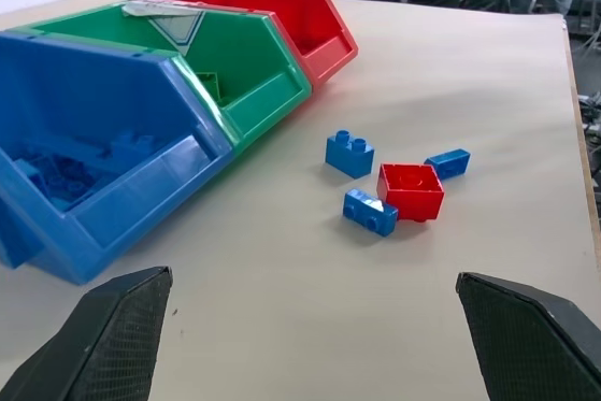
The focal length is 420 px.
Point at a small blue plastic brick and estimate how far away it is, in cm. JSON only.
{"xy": [347, 153], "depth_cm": 28.5}
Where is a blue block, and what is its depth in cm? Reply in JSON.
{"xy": [448, 165], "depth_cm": 28.0}
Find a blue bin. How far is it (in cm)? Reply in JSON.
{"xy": [75, 143], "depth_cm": 29.0}
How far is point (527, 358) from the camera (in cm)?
7.3
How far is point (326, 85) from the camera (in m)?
0.42
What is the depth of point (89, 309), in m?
0.07
